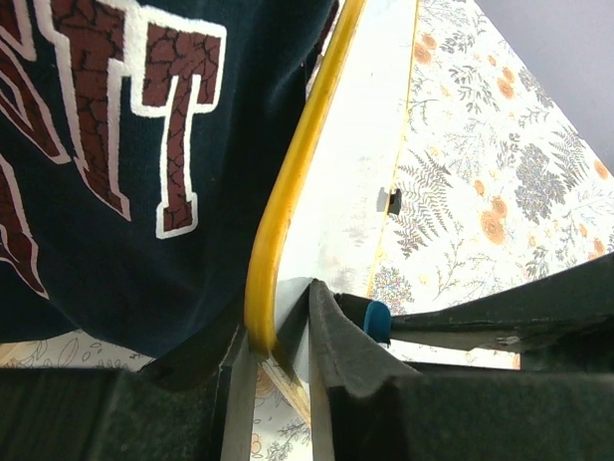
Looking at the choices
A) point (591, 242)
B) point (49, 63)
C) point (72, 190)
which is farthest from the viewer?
point (591, 242)

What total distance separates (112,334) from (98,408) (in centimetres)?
14.8

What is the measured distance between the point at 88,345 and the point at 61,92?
251 mm

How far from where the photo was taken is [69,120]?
0.264ft

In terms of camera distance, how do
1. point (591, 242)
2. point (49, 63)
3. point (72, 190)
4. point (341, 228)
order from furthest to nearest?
1. point (591, 242)
2. point (341, 228)
3. point (72, 190)
4. point (49, 63)

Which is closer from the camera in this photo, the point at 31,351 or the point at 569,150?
the point at 31,351

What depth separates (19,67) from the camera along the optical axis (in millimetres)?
73

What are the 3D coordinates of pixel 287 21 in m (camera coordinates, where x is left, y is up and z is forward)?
(0.005, 0.052, 0.106)

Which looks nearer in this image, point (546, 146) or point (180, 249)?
point (180, 249)

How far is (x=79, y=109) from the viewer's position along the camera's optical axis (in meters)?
0.077

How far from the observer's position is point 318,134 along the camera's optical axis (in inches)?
4.50

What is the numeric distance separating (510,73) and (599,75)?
16.7 cm

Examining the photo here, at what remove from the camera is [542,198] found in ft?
2.074

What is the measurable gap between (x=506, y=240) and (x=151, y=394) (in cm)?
57.9

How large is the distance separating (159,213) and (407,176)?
0.429m

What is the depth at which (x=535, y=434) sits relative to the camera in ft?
0.100

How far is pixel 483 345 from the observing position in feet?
0.618

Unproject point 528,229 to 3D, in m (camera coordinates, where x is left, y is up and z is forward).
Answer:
(-0.298, 0.001, 0.586)

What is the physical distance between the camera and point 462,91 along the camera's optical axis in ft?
2.054

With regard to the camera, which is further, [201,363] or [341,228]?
[341,228]

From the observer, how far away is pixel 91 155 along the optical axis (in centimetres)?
8.8

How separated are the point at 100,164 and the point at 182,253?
3.9 cm

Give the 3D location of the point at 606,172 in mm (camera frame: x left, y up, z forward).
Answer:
(-524, 101, 766)
